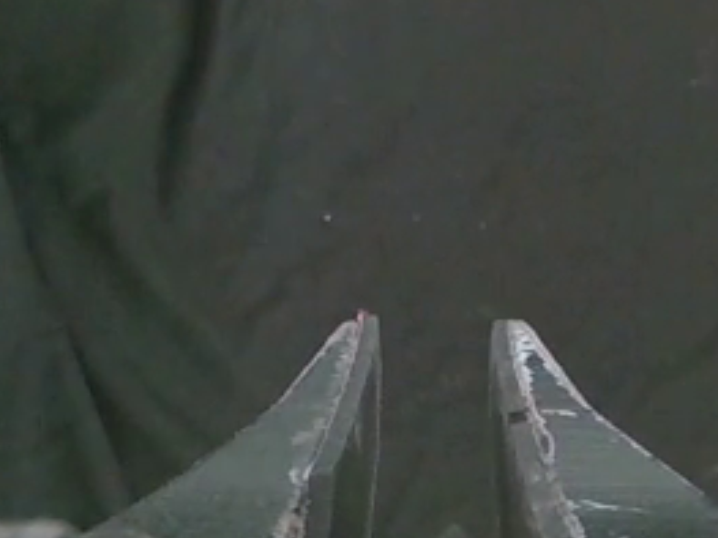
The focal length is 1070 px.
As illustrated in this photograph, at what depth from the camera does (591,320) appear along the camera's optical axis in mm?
424

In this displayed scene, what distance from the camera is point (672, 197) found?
0.433m

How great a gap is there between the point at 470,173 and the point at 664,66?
0.321 feet

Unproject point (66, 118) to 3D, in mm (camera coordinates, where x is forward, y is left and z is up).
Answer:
(369, 99, 51)

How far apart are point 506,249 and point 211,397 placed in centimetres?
12.5

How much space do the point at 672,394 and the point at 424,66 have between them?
0.169 meters

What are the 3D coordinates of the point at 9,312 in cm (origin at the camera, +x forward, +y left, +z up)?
(36.2, 11.4, -1.4)

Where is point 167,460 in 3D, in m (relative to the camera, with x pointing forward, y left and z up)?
(0.379, 0.065, -0.066)

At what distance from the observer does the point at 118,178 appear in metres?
0.374

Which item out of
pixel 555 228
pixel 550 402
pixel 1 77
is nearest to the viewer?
pixel 550 402

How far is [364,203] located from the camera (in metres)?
0.399

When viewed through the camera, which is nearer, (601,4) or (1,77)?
(1,77)

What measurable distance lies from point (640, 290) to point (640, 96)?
0.079m

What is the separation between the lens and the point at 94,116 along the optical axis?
371mm

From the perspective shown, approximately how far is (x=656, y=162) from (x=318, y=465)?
1.186 ft

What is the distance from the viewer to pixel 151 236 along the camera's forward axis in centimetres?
37.7

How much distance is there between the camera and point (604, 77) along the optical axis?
1.389 feet

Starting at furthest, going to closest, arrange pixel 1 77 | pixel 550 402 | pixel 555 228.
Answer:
pixel 555 228, pixel 1 77, pixel 550 402

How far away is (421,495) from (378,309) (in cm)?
7.2

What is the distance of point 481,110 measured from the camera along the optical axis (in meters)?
0.410

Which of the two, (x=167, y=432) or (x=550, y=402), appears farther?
(x=167, y=432)

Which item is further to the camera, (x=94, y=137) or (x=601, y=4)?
(x=601, y=4)

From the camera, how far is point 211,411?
0.384m
